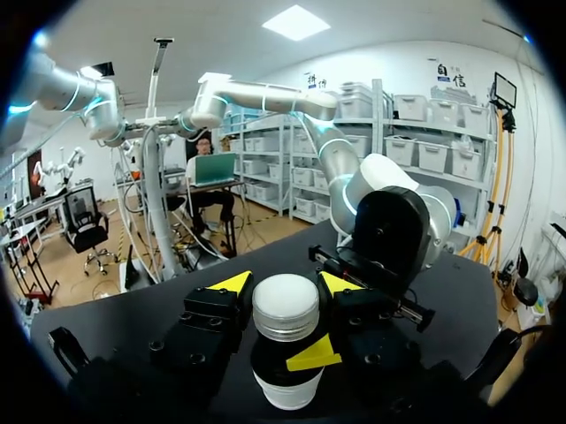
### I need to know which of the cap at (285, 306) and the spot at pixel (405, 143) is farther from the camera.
the spot at pixel (405, 143)

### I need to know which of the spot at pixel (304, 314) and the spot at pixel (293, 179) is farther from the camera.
the spot at pixel (293, 179)

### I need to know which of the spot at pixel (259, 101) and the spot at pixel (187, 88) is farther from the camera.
the spot at pixel (187, 88)

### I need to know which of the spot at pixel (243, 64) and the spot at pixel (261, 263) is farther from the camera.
the spot at pixel (243, 64)

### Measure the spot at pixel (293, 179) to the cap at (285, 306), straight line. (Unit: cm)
around 236.1 cm

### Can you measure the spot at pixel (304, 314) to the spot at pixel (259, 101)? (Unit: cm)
around 63.1 cm

